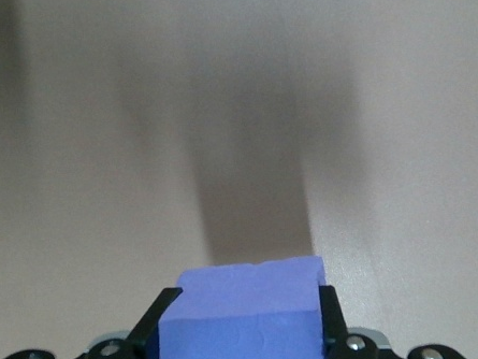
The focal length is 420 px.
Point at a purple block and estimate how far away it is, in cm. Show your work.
Pixel: (243, 328)
Opposite edges: (159, 333), (321, 333)
Size in pixels = 321 - 159 = 162 px
Real size ≈ 4.9 cm
Distance = focal length × real size / size in pixels = 420 × 4.9 / 162 = 12.7 cm
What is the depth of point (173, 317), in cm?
12.8
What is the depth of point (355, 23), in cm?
25.6
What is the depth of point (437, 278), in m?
0.251
